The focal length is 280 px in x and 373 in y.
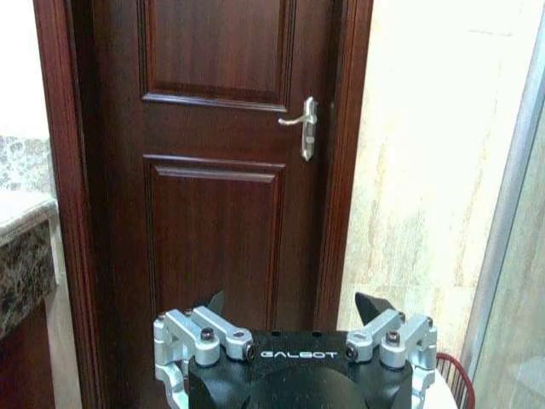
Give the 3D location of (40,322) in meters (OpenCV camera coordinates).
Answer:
(-0.699, 0.257, 0.820)

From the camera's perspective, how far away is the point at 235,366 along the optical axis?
0.133 m

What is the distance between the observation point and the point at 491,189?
88.5 centimetres

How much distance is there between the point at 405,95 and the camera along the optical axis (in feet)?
2.616

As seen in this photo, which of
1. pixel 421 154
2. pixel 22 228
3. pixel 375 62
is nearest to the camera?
pixel 22 228

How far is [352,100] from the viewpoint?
768 mm

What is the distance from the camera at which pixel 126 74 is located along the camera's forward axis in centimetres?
81.2

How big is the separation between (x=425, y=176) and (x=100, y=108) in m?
0.993

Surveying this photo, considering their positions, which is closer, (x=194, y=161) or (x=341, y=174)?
(x=341, y=174)

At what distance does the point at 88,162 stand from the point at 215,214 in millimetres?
374

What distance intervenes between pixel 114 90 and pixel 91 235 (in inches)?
12.90

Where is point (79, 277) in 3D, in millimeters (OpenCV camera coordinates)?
(-575, 154, 808)

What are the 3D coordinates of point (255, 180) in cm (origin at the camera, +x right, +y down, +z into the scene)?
(-6.5, -6.7, 91.1)

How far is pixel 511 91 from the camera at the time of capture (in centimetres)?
82.3

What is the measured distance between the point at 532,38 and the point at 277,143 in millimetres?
768

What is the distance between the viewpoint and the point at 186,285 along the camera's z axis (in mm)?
970

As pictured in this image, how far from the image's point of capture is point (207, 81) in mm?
837

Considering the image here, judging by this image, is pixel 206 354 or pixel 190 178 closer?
pixel 206 354

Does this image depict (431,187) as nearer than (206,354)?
No

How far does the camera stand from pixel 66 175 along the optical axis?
2.450 feet

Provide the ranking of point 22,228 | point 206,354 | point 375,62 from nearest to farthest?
1. point 206,354
2. point 22,228
3. point 375,62

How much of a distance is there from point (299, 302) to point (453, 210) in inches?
22.28

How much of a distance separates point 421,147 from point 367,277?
0.345m
